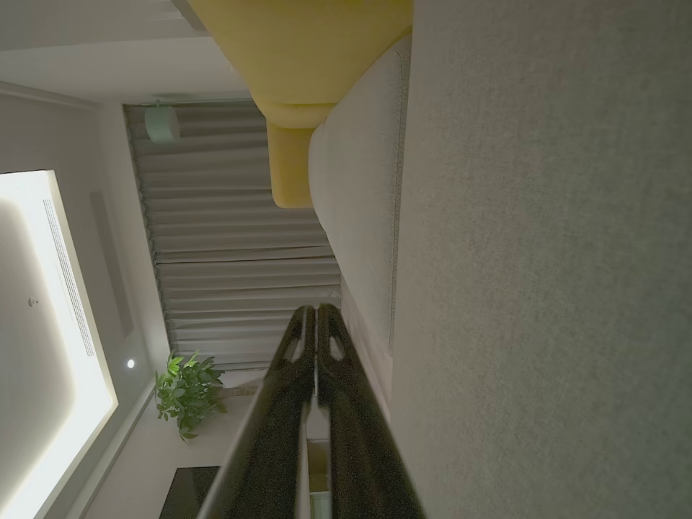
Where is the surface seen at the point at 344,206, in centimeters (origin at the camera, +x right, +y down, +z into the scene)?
(-0.6, -13.3, 92.1)

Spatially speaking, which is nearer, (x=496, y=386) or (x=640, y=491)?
(x=640, y=491)

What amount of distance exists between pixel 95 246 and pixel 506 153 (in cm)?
378.6

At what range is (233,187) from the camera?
366.9cm

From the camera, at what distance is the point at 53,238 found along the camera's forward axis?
2.430m

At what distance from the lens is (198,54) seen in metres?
1.845

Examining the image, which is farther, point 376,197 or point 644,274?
point 376,197

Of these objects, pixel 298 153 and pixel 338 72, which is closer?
pixel 338 72

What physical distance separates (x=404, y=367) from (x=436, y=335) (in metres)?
0.108

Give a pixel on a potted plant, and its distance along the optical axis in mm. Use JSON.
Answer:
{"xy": [186, 393], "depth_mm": 3216}

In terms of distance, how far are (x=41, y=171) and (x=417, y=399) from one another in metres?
3.209

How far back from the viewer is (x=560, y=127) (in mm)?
160

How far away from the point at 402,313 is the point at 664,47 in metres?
0.295

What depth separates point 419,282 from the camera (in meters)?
0.323

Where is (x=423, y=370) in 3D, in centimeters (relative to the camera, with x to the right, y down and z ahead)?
(6.8, 9.8, 31.3)

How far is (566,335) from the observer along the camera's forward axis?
157 mm

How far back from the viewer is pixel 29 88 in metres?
2.253

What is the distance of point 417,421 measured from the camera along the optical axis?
1.113ft
